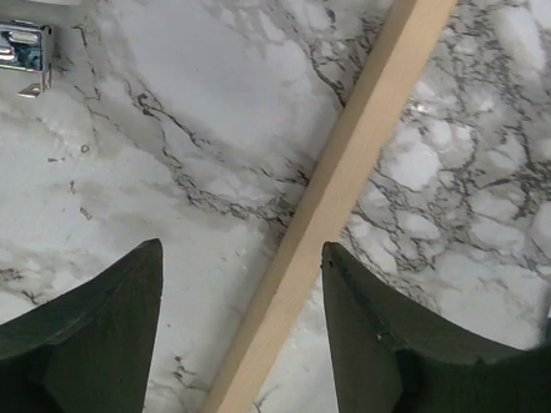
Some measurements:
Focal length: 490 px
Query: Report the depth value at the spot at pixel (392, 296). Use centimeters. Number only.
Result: 10.1
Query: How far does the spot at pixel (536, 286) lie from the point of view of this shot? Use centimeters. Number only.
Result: 26.1
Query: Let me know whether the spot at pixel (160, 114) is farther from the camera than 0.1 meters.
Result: yes
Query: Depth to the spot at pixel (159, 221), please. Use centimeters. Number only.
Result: 21.1
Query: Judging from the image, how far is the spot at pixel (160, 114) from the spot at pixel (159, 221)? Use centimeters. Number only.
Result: 4.7
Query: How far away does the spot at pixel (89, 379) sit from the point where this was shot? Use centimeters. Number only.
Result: 8.5
